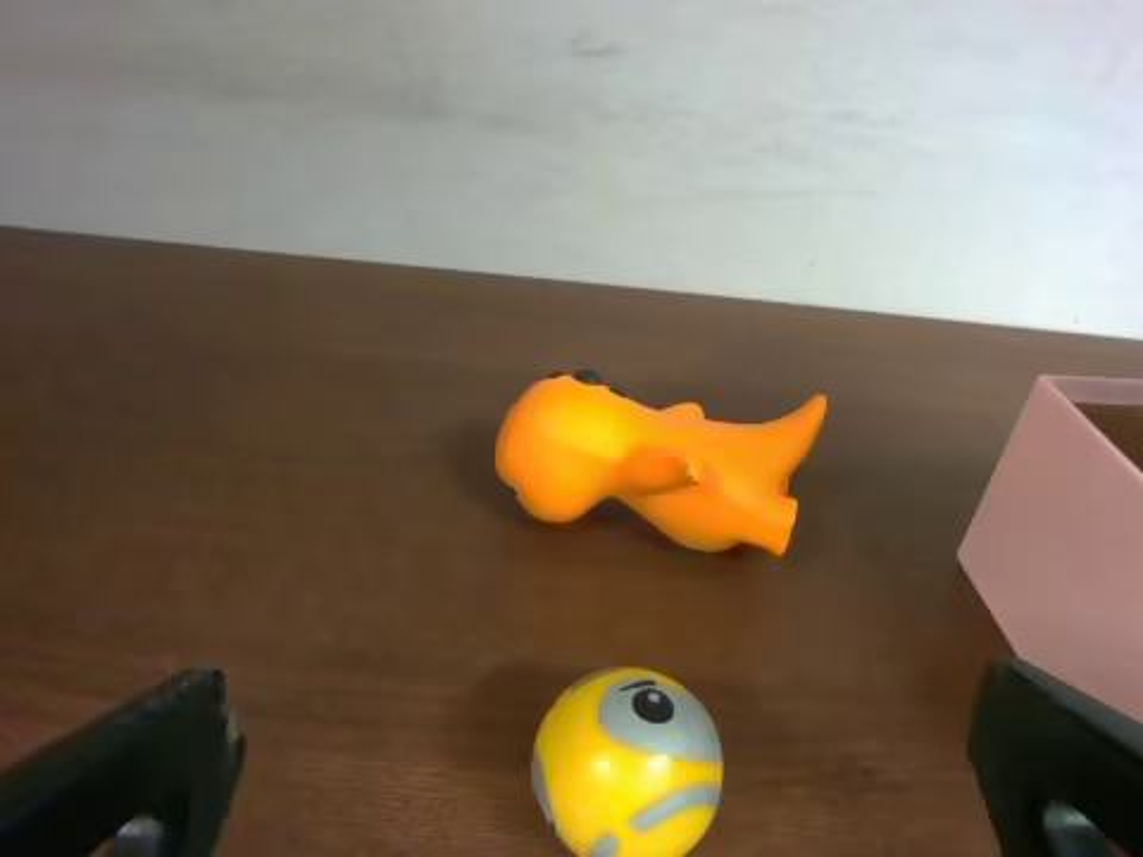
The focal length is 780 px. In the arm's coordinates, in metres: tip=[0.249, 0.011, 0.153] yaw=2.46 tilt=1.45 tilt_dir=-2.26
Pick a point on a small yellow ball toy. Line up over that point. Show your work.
Small yellow ball toy: at (627, 741)
Going straight down, the gripper lands: below the image
Error right in the image: about 0.015 m
Error up in the image: about 0.070 m
Image right, in the arm's axes = (cos(yaw), sin(yaw)) = (cos(2.46), sin(2.46)) = (-0.777, 0.630)
Image up, in the arm's axes = (-sin(yaw), cos(yaw)) = (-0.630, -0.777)
Move = error right * image right + error up * image up = 0.015 * (-0.777, 0.630) + 0.070 * (-0.630, -0.777) = (-0.056, -0.045) m
New position = tip + move = (0.249, 0.011) + (-0.056, -0.045) = (0.193, -0.034) m
Distance to move = sqrt((-0.056)^2 + (-0.045)^2) = 0.072 m
Lined up to begin with (within 0.02 m)? 0.072 >= 0.02, so no
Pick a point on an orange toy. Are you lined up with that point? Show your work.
Orange toy: at (696, 472)
Going straight down, the gripper lands: below the image
Error right in the image: about 0.047 m
Error up in the image: about 0.201 m
Image right, in the arm's axes = (cos(yaw), sin(yaw)) = (cos(2.46), sin(2.46)) = (-0.777, 0.630)
Image up, in the arm's axes = (-sin(yaw), cos(yaw)) = (-0.630, -0.777)
Move = error right * image right + error up * image up = 0.047 * (-0.777, 0.630) + 0.201 * (-0.630, -0.777) = (-0.163, -0.127) m
New position = tip + move = (0.249, 0.011) + (-0.163, -0.127) = (0.086, -0.116) m
Distance to move = sqrt((-0.163)^2 + (-0.127)^2) = 0.207 m
Lined up (within 0.02 m)? 0.207 >= 0.02, so no
